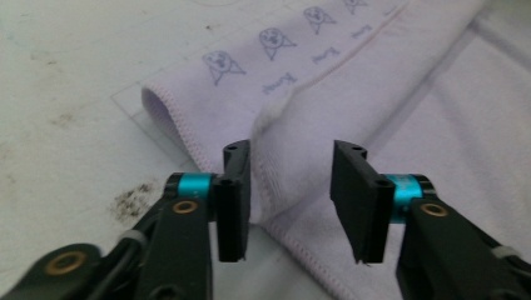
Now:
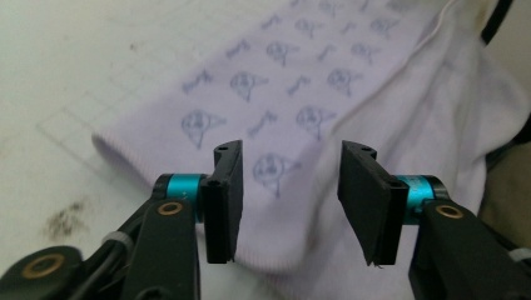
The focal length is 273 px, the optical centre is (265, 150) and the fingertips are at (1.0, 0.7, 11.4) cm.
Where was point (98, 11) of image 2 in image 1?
out of view
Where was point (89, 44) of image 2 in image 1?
[166, 21]
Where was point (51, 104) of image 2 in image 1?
[126, 76]
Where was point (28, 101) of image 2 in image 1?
[104, 71]
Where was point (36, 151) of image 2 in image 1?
[109, 123]
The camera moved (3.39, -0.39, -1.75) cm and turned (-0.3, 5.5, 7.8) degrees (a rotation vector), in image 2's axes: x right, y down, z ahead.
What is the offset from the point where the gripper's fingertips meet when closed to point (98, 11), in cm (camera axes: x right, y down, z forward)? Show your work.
Match in image 1: out of view, so can't triangulate
Depth ≈ 26.0 cm
Right of the camera ≈ -16.2 cm
Down from the camera ≈ -13.4 cm
Offset = (right, down, depth) - fingertips = (-16.2, -13.4, 26.0) - (1.0, 0.7, 11.4) = (-17.2, -14.1, 14.6) cm
Between the fingers? no
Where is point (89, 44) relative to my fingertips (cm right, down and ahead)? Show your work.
Match in image 1: (166, 21)
Lens distortion: small
Corrected for the turn = (166, 21) rotated by (0.3, -5.5, -7.8) degrees = (117, 31)
Shift in x = 117 - 89 = 28 px
Pixels from centre = 117 - 265 = -148 px
Depth = (focal length · move right - pixels from centre · move ahead) / shift = (273 · 3.39 - (-148) · (-1.75)) / 28 = (925.47 - 259) / 28 = 666.47 / 28 = 23.8 cm
Right of the camera ≈ -15.6 cm
Down from the camera ≈ -9.4 cm
Offset = (right, down, depth) - fingertips = (-15.6, -9.4, 23.8) - (1.0, 0.7, 11.4) = (-16.6, -10.1, 12.4) cm
Between the fingers? no
